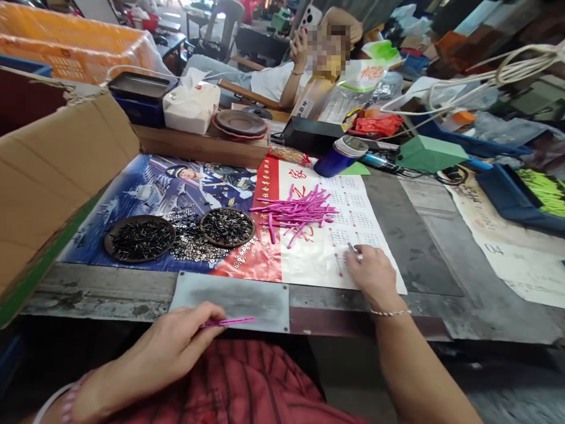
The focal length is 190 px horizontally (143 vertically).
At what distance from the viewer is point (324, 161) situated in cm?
57.9

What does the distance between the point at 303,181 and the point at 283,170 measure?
0.230 ft

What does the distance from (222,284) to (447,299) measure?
50.8 cm

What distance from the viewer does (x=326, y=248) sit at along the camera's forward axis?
0.46 metres

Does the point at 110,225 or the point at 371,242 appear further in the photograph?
the point at 371,242

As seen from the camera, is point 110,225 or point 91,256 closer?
point 91,256

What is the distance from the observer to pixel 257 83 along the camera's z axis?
114.5 centimetres

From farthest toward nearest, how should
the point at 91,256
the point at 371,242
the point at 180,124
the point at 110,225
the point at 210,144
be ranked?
the point at 371,242 > the point at 210,144 > the point at 180,124 > the point at 110,225 > the point at 91,256

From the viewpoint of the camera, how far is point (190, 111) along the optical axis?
13.02 inches

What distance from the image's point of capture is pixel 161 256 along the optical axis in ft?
0.96

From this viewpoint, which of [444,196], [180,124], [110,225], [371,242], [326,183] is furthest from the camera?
[444,196]

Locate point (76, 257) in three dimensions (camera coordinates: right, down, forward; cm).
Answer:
(-34.5, 10.4, 23.8)

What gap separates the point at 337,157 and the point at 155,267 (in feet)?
1.86

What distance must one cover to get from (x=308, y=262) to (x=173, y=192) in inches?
14.15

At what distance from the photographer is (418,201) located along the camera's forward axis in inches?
28.13

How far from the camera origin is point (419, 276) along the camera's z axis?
527mm

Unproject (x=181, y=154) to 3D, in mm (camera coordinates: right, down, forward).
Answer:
(-258, -198, 431)

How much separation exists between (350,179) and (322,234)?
11.44 inches

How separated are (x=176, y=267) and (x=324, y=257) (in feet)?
1.00

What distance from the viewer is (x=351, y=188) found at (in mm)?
626

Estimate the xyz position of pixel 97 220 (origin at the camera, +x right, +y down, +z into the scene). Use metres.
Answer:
(-0.351, 0.023, 0.280)

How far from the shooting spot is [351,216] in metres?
0.55

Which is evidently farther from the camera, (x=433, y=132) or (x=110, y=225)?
(x=433, y=132)
